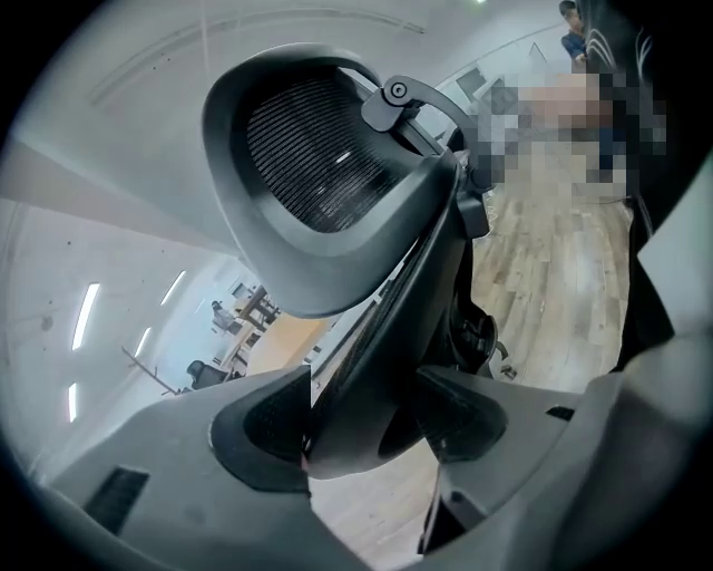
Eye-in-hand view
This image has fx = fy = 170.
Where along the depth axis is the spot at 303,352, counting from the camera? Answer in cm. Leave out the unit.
76.9
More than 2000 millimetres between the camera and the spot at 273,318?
nope
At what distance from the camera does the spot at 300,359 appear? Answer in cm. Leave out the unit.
76.3
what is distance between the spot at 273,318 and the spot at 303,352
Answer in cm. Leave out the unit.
96.5
